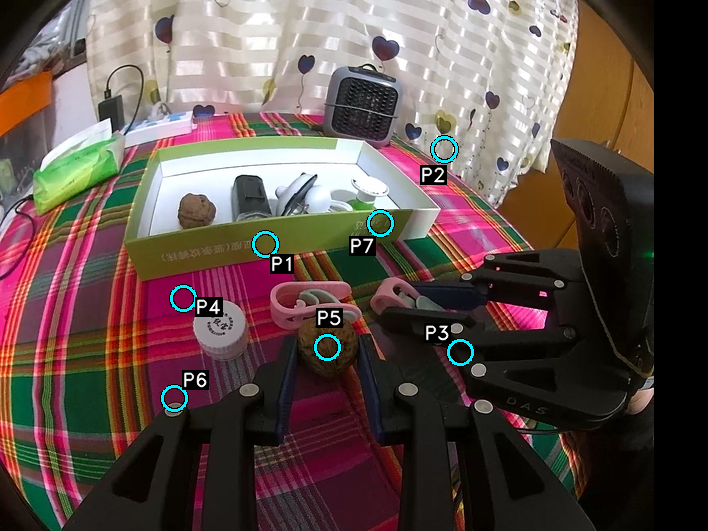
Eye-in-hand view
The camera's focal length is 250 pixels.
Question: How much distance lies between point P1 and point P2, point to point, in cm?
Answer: ~72.0 centimeters

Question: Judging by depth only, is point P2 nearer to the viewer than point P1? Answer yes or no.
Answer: No

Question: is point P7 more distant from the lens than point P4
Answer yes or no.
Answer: Yes

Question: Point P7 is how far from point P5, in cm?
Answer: ~11.2 centimeters

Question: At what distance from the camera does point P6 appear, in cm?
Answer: ~9.7 centimeters

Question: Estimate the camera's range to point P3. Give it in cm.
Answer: ~10.4 centimeters

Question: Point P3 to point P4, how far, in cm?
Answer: ~15.6 centimeters

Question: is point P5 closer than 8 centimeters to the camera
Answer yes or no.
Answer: No

